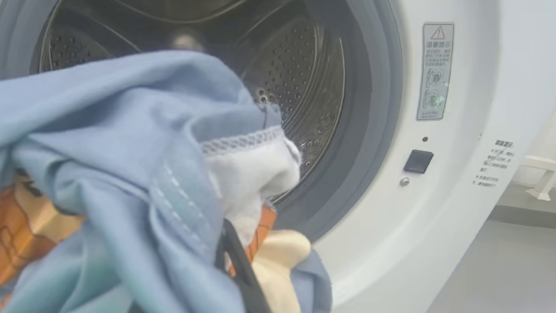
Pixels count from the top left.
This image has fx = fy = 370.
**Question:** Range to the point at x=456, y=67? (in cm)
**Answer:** Around 32.3 cm.

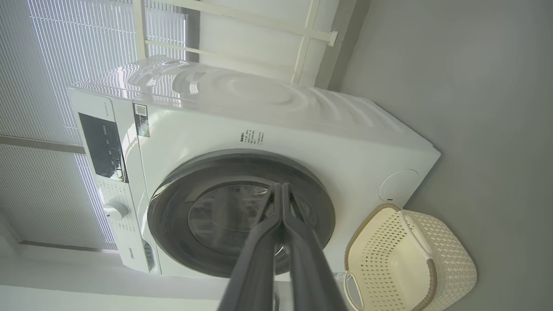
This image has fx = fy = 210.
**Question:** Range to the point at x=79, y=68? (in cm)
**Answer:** Around 111.4 cm.

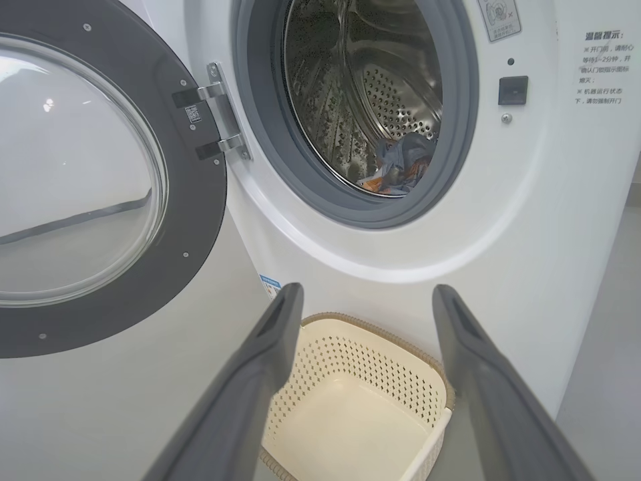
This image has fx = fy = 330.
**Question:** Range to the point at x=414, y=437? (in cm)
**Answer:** Around 45.4 cm.

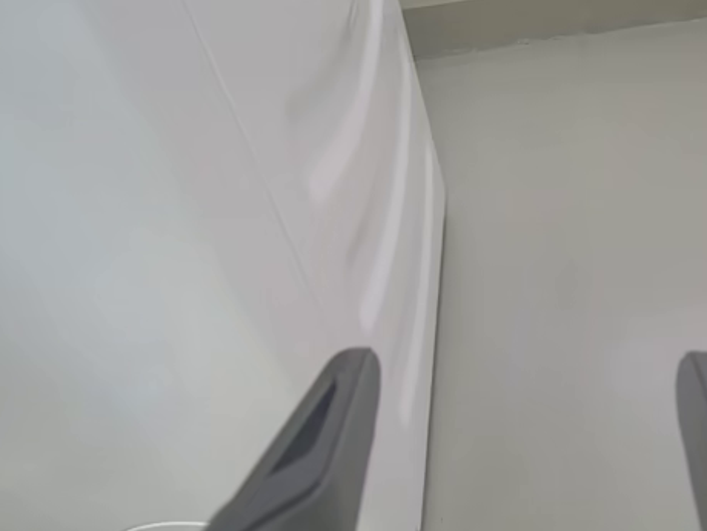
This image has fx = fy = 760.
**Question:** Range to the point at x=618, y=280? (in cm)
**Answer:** Around 59.8 cm.

